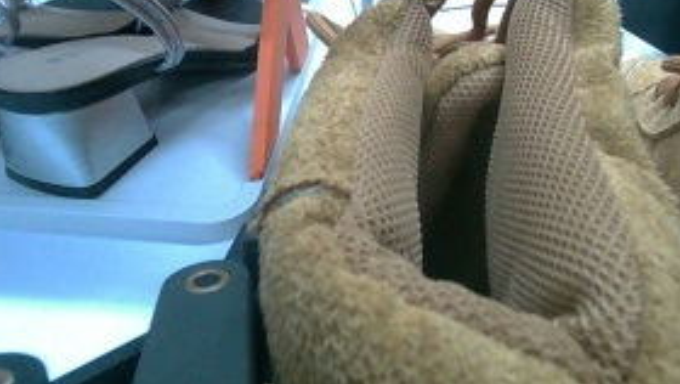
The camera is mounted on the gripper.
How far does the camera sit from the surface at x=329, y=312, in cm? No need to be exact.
6

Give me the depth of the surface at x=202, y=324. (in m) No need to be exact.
0.07

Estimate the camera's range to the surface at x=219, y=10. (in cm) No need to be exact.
38

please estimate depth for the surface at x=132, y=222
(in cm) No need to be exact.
24

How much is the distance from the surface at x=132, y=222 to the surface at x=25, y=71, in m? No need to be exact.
0.08

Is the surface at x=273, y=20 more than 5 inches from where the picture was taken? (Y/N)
Y

